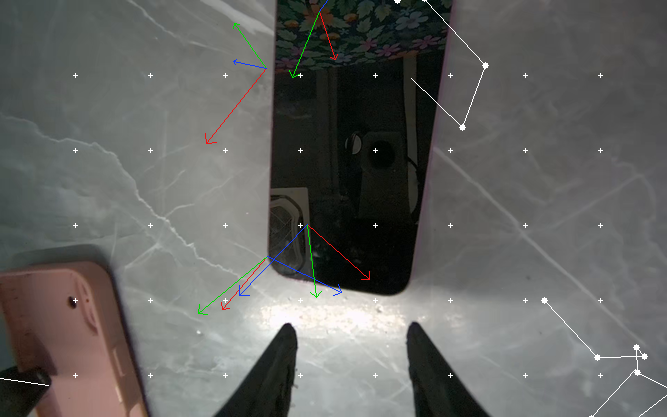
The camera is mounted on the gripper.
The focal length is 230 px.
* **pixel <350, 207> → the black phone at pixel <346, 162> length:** 2.0cm.
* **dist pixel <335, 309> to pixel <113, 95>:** 15.9cm.
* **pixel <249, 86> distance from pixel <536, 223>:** 14.7cm.
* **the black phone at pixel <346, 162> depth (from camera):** 10.9cm.
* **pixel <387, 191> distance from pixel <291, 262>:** 5.9cm.
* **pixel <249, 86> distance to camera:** 11.2cm.
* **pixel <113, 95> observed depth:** 12.2cm.
